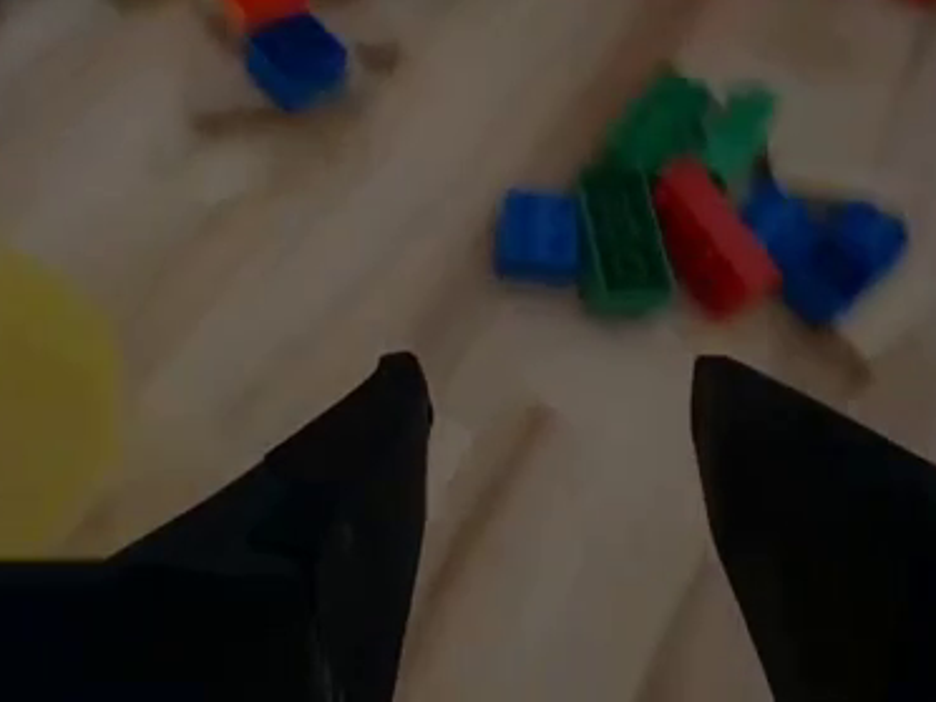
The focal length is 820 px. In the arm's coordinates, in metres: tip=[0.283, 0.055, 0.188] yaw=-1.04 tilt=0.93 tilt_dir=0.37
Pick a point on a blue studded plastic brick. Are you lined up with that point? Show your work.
Blue studded plastic brick: pixel (539, 222)
Spot straight below the gripper: (401, 619)
Error right in the picture ≈ 0.045 m
Error up in the picture ≈ 0.149 m
Picture right, in the arm's axes = (cos(yaw), sin(yaw)) = (cos(-1.04), sin(-1.04)) = (0.506, -0.862)
Picture up, in the arm's axes = (-sin(yaw), cos(yaw)) = (0.862, 0.506)
Move = error right × picture right + error up × picture up = 0.045 × (0.506, -0.862) + 0.149 × (0.862, 0.506) = (0.151, 0.037) m
Target = tip + move = (0.283, 0.055) + (0.151, 0.037) = (0.434, 0.092) m
Distance to move = √(0.151² + 0.037²) = 0.155 m
Lined up (within 0.02 m)? 0.155 ≥ 0.02, so no
